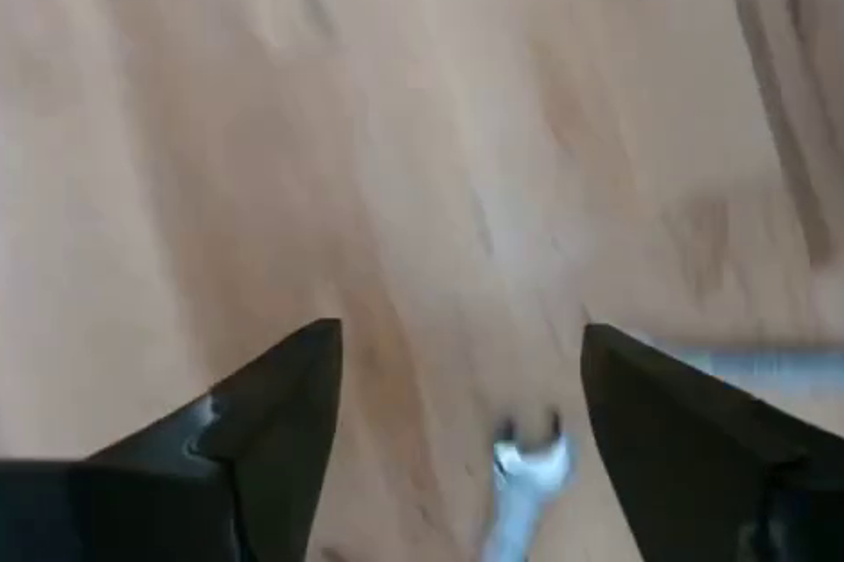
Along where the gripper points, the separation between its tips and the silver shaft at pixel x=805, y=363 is 0.043m.
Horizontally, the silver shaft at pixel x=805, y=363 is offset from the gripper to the right.
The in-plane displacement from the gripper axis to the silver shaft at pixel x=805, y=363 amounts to 0.100m to the right and 0.033m down.
